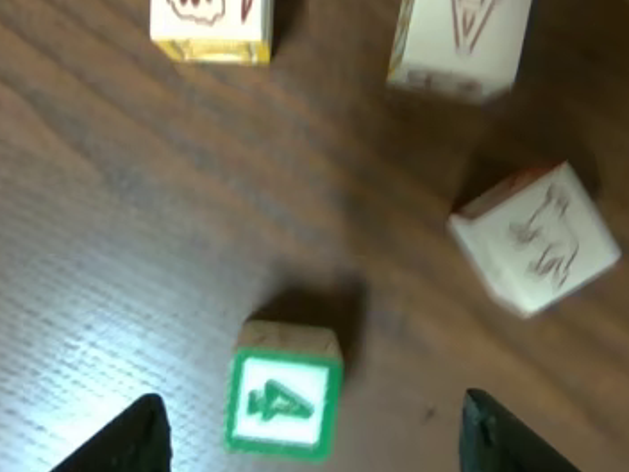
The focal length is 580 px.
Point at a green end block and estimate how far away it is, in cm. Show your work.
Location: (283, 383)
Edges: (228, 397), (335, 410)
Apparent size = √((335 − 228)² + (410 − 397)²) = 108 px
Physical size ≈ 2.9 cm
Distance from the camera = focal length × physical size ÷ apparent size = 580 × 2.9 ÷ 108 = 15.6 cm
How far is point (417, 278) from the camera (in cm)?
18.5
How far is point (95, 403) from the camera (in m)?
0.19
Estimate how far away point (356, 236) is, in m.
0.18
